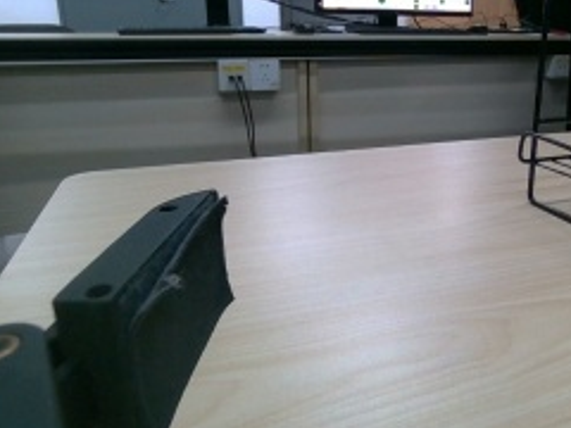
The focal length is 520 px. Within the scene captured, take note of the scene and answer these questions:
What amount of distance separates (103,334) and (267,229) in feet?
0.953

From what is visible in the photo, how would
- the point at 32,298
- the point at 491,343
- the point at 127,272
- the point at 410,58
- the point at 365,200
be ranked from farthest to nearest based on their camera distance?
the point at 410,58
the point at 365,200
the point at 32,298
the point at 491,343
the point at 127,272

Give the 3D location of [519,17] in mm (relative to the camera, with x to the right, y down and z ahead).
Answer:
(801, -675, 1634)

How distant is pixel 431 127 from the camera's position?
1.316 m

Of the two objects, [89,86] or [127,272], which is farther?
[89,86]

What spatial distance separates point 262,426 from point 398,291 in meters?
0.109

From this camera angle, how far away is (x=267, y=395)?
200mm

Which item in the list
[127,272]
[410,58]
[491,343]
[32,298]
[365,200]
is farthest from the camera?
[410,58]

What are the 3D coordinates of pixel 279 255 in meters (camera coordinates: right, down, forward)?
(-0.002, 0.024, 0.313)

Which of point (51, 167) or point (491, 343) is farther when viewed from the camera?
point (51, 167)

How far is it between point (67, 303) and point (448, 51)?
1325mm

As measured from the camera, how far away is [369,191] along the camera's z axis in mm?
416

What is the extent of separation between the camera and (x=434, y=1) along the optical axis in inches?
58.20

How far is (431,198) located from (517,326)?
180mm

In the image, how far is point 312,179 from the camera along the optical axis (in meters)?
0.448

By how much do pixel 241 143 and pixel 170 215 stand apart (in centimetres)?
133.4

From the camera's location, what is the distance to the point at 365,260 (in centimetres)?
30.1

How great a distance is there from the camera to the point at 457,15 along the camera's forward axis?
59.04 inches

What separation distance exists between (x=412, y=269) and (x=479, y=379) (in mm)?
96

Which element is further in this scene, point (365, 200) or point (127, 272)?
point (365, 200)

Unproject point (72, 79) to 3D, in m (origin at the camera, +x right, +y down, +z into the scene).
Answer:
(-0.485, -0.313, 1.261)

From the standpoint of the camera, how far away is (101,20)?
3.528m

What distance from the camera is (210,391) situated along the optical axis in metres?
0.205
